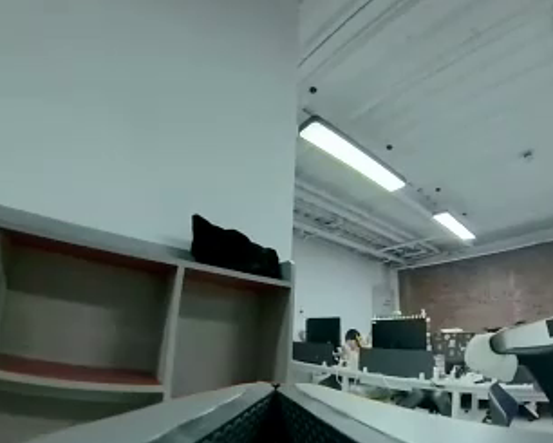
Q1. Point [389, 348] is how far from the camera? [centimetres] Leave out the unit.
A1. 236

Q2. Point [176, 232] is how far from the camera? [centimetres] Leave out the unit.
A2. 60

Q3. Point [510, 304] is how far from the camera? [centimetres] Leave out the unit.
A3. 360

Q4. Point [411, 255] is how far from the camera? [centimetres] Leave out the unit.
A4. 495

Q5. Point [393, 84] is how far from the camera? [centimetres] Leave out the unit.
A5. 187

